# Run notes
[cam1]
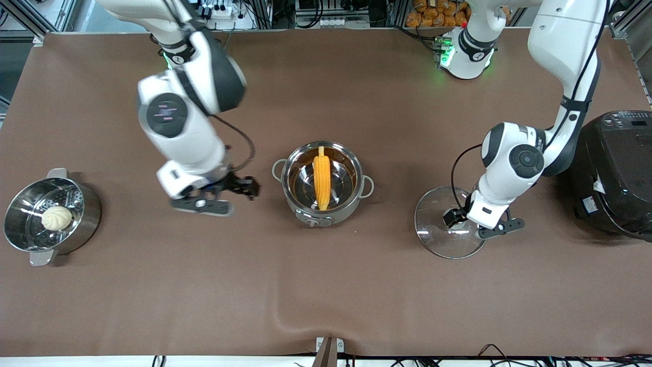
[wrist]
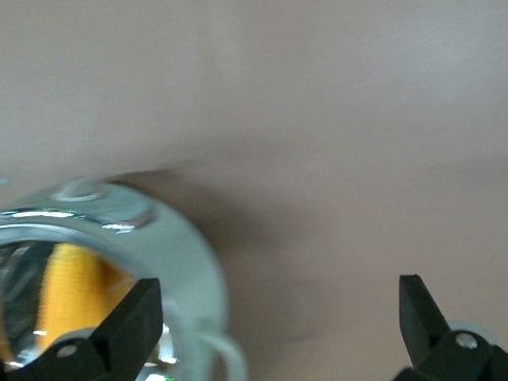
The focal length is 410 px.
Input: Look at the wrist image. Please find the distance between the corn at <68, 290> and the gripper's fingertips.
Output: Approximately 273 mm
